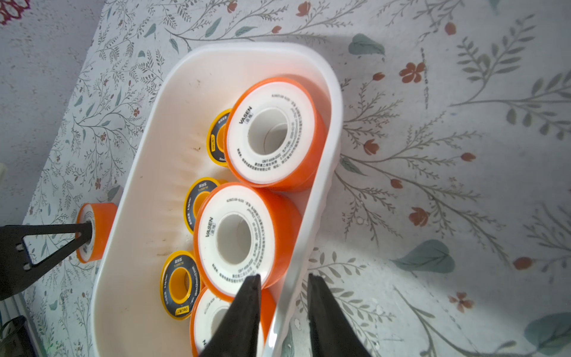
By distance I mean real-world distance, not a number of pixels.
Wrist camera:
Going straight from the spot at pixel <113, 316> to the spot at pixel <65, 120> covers 0.46 m.
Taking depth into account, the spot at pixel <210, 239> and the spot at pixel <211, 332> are 0.08 m apart.
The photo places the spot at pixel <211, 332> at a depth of 0.16 m.
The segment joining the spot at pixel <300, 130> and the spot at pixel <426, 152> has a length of 0.09 m.
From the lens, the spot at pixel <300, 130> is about 0.13 m away.
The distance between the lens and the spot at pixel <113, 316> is 0.17 m.
